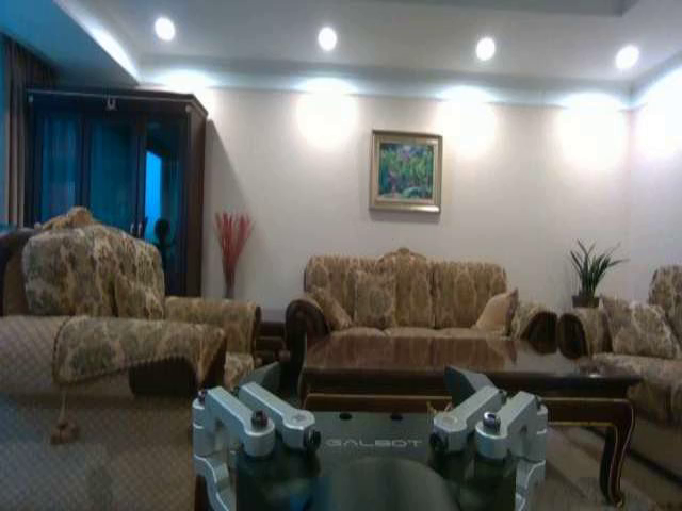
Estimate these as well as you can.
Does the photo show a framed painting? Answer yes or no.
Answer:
Yes
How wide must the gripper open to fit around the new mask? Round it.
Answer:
I'd need a view that shows the new mask, and this one doesn't.
